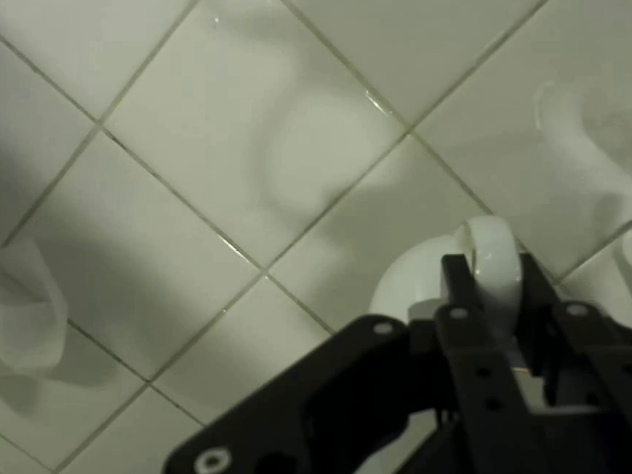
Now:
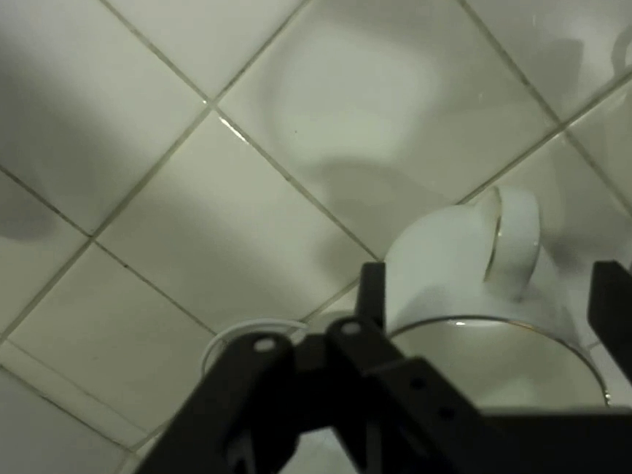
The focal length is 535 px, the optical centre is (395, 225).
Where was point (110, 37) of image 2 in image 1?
[182, 222]
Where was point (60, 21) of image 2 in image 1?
[142, 211]
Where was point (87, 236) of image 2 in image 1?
[144, 381]
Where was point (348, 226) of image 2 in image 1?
hidden
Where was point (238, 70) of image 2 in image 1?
[287, 244]
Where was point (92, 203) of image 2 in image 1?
[152, 352]
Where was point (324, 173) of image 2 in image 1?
hidden
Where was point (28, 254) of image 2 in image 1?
[89, 398]
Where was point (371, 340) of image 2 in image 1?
on the gripper
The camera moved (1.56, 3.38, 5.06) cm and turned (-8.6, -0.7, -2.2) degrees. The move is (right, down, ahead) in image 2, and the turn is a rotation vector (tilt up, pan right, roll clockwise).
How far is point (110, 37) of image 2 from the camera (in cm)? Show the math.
Same point in image 1: (182, 222)
Lens distortion: small
With the camera's turn undone = (182, 222) rotated by (8.6, 0.7, 2.2) degrees = (189, 133)
Parallax in y = 133 − 37 = 96 px
Pixels from centre = 133 − 225 = -92 px
Depth = (focal length × move down − pixels from centre × move ahead) / parallax = (535 × 3.38 − (-92) × 5.06) / 96 = (1808.3 − (-465.52)) / 96 = 2273.82 / 96 = 23.7 cm
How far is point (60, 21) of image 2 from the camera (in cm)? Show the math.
Same point in image 1: (142, 211)
Lens distortion: small
With the camera's turn undone = (142, 211) rotated by (8.6, 0.7, 2.2) degrees = (148, 120)
Parallax in y = 120 − 21 = 99 px
Pixels from centre = 120 − 225 = -105 px
Depth = (focal length × move down − pixels from centre × move ahead) / parallax = (535 × 3.38 − (-105) × 5.06) / 99 = (1808.3 − (-531.3)) / 99 = 2339.6 / 99 = 23.6 cm
